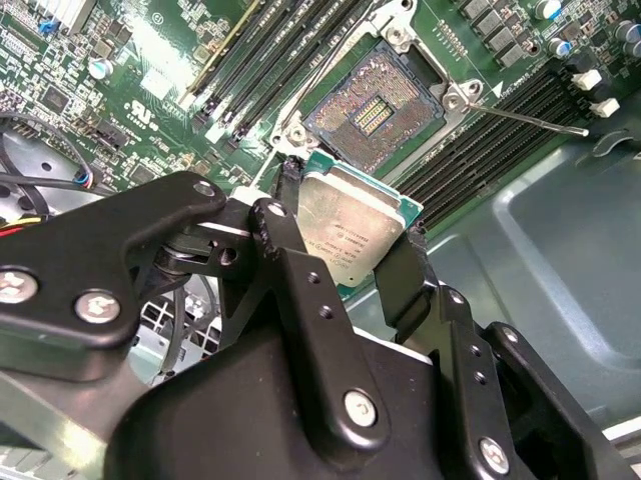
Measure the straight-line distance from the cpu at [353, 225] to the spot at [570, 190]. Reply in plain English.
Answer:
A straight line from the cpu at [353, 225] to the spot at [570, 190] would be 14.2 centimetres long.
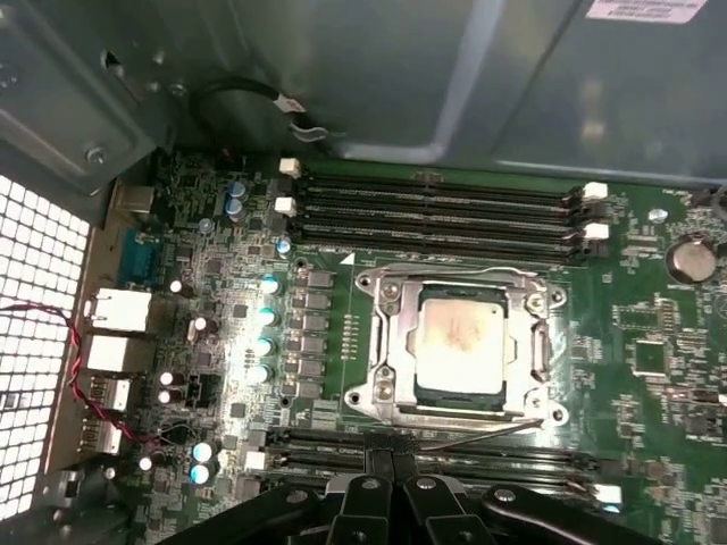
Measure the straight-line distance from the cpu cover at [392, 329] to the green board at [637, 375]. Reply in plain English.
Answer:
A straight line from the cpu cover at [392, 329] to the green board at [637, 375] would be 11.9 centimetres long.
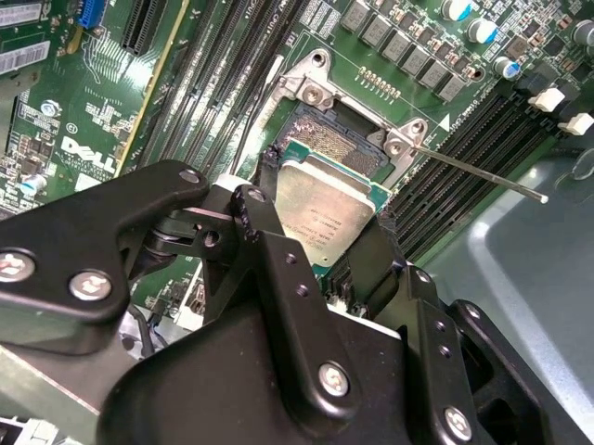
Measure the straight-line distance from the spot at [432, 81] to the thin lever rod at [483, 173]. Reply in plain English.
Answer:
A straight line from the spot at [432, 81] to the thin lever rod at [483, 173] would be 4.9 centimetres long.
